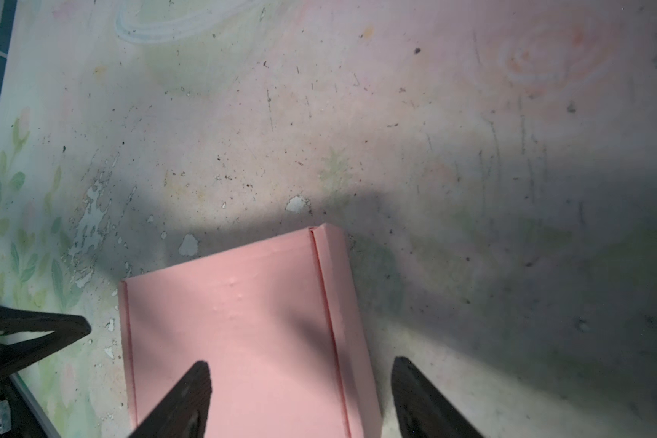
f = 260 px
The TCP must translate sideways to align with the pink box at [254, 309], by 0.020 metres to the left.
The forward offset of the pink box from the gripper's fingertips along the approach axis is 0.038 metres.
